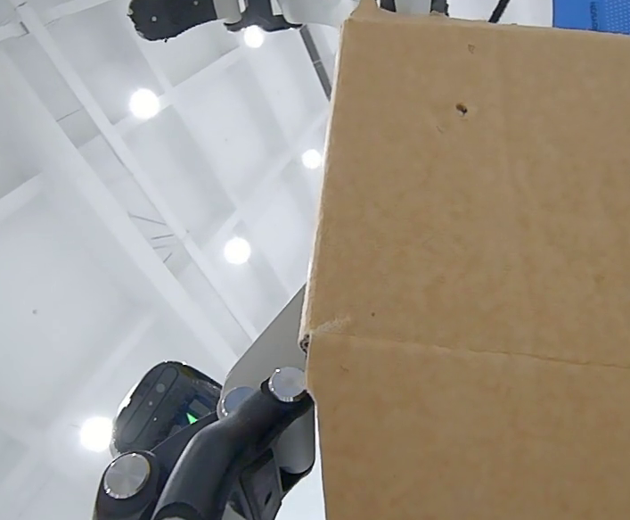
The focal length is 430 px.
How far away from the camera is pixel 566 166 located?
0.231 feet

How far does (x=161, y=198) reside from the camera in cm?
457.2

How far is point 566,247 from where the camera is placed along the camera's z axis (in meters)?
0.063

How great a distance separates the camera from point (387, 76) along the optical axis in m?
0.084

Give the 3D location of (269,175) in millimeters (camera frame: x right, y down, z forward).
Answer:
(-686, -1032, 5490)

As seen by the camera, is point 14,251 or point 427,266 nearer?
point 427,266

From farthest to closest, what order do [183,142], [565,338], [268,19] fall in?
1. [183,142]
2. [268,19]
3. [565,338]

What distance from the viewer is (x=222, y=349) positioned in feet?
15.721

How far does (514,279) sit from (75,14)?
5405 mm

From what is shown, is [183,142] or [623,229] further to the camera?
[183,142]

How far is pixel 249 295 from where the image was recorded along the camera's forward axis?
5266 mm

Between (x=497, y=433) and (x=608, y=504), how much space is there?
0.016m

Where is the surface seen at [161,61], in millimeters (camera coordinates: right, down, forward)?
(-1759, -2150, 4763)

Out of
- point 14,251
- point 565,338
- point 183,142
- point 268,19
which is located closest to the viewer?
point 565,338

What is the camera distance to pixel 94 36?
4.352m

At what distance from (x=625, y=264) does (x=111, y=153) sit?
16.260 ft

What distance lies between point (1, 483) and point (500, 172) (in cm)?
510.4

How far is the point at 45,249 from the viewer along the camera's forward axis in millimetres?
3989

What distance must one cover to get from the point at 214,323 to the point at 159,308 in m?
0.636

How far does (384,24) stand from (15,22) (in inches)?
201.36

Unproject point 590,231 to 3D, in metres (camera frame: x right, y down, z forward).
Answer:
(0.042, -0.004, 0.064)

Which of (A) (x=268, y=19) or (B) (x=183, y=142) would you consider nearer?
(A) (x=268, y=19)

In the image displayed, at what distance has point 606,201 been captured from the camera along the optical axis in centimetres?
6.7
